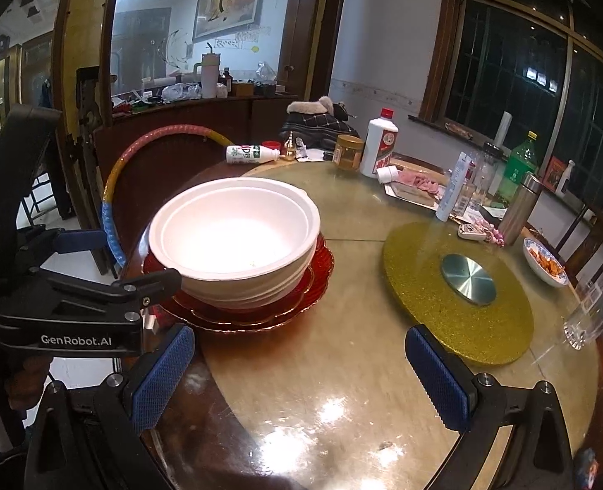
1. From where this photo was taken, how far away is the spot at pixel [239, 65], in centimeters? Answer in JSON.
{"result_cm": 124.0}
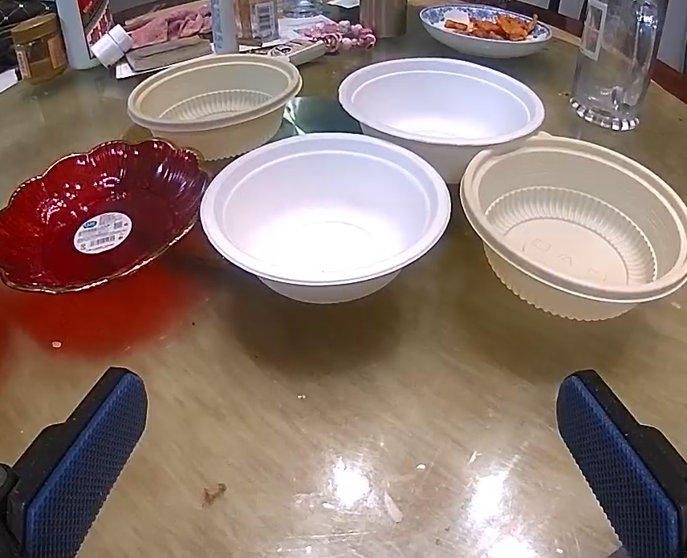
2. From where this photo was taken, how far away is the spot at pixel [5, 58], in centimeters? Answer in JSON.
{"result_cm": 62.9}
